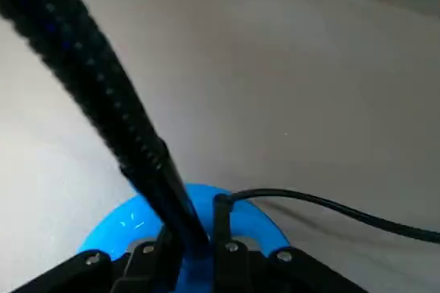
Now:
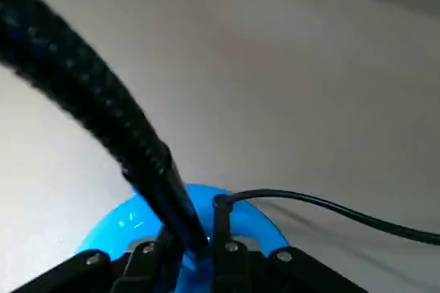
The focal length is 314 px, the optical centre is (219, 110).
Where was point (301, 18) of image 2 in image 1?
[302, 18]
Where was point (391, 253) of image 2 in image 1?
[394, 253]
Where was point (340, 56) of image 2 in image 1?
[341, 56]
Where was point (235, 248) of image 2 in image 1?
on the gripper
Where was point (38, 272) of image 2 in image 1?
[39, 272]
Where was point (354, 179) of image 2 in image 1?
[356, 179]
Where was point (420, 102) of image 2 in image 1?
[422, 102]
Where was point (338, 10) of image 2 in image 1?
[339, 9]
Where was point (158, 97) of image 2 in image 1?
[159, 96]
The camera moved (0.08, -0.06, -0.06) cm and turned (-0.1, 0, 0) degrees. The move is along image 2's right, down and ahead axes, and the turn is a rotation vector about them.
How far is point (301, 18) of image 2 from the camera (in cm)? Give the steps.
Same point in image 1: (302, 18)
Lens distortion: small
Without the rotation = (302, 18) rotated by (0.1, 0, 0) degrees = (302, 17)
Parallax in x = 302 − 301 = 1 px, too small to triangulate
Depth by eye ≈ 26.9 cm
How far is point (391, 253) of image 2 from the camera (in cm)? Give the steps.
Same point in image 1: (394, 253)
Lens distortion: small
Without the rotation = (394, 253) rotated by (0.1, 0, 0) degrees = (394, 252)
Parallax in x = 394 − 391 = 3 px, too small to triangulate
Depth by eye ≈ 17.2 cm
